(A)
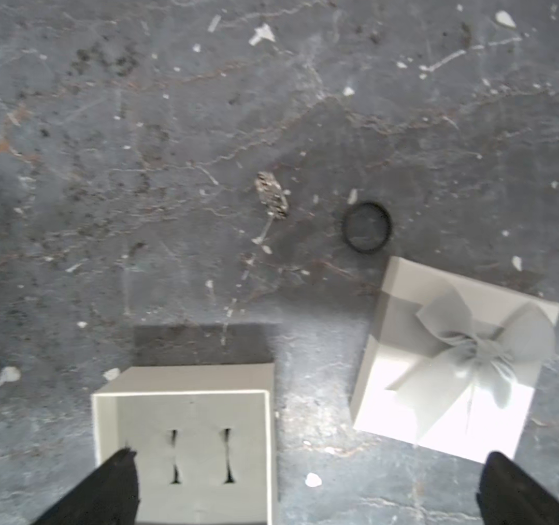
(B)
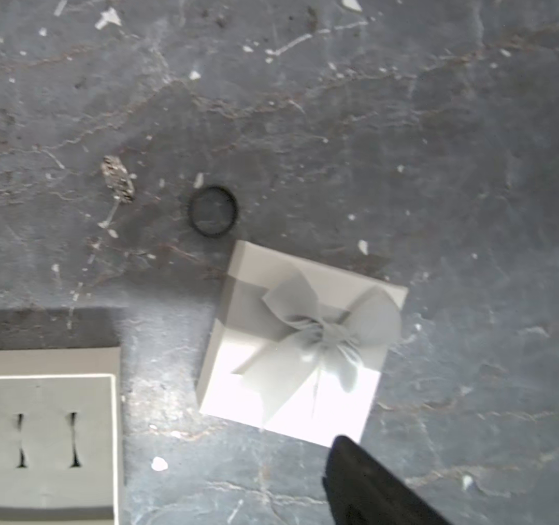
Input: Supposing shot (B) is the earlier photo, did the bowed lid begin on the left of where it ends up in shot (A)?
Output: yes
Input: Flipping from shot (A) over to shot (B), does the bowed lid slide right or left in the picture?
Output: left
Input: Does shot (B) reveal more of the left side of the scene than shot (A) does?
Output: no
